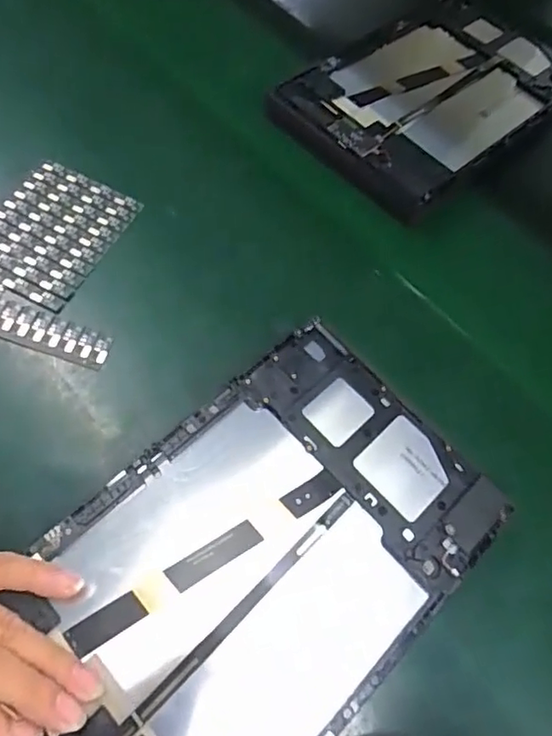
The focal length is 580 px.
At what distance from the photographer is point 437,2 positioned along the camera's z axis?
1.611 ft

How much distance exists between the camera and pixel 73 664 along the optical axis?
251mm

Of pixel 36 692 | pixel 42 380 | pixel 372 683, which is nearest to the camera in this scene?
pixel 36 692

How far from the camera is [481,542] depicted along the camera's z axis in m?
0.30

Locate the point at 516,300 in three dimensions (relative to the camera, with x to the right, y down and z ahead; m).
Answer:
(0.174, -0.049, 0.420)

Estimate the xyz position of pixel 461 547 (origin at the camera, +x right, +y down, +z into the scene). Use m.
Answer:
(0.091, 0.088, 0.294)

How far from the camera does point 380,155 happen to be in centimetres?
40.7

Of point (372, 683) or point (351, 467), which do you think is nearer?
point (372, 683)

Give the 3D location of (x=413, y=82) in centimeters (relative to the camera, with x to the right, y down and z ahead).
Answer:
(11.1, -23.1, 45.6)

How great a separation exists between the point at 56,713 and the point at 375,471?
17.5 centimetres

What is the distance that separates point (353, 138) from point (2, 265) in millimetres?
256

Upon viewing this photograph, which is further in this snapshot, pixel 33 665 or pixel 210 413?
pixel 210 413

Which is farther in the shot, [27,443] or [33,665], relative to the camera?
[27,443]

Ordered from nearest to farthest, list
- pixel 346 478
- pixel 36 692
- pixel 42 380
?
pixel 36 692
pixel 346 478
pixel 42 380

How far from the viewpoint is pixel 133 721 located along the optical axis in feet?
0.82

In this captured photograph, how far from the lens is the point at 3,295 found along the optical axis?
350 mm

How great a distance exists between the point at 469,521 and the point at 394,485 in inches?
1.59

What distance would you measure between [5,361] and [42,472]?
0.242 ft

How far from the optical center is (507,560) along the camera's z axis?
0.32m

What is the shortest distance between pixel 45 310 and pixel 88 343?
36 millimetres

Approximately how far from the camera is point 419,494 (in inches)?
12.01

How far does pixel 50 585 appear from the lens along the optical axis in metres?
0.26

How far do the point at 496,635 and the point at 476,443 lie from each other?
0.10m
